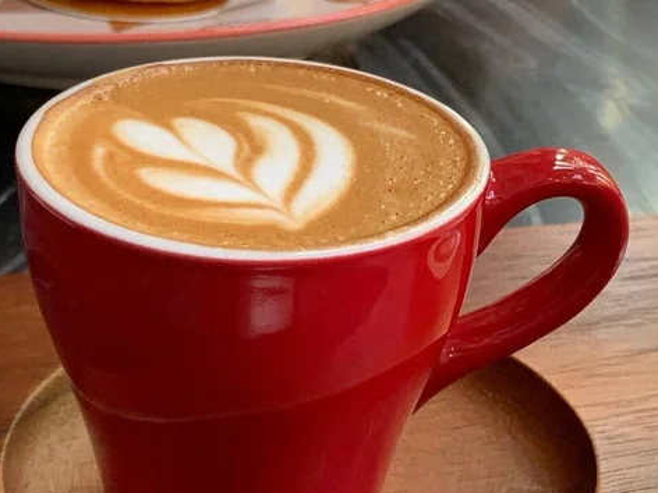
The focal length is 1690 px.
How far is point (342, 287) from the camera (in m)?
0.296
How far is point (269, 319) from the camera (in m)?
0.295
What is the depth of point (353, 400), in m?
0.314
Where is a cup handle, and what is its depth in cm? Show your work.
Position in the image: (549, 284)
Edge pixels: (421, 404), (594, 159)
Size in the image = √((594 − 421)² + (404 − 159)²) = 300 px
Actual size ≈ 6.1 cm
Distance from the camera = focal length × actual size / size in the image = 1690 × 6.1 / 300 = 34.4 cm
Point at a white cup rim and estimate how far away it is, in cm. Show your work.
Position in the image: (229, 252)
Edge pixels: (24, 181), (484, 185)
Size in the image = √((484 − 24)² + (185 − 181)²) = 460 px
Actual size ≈ 8.2 cm
Distance from the camera = focal length × actual size / size in the image = 1690 × 8.2 / 460 = 30.1 cm
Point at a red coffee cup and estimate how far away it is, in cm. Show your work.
Position in the image: (285, 357)
Edge pixels: (88, 428), (623, 240)
Size in the image = √((623 − 88)² + (428 − 240)²) = 567 px
Actual size ≈ 10.5 cm
Distance from the camera = focal length × actual size / size in the image = 1690 × 10.5 / 567 = 31.3 cm
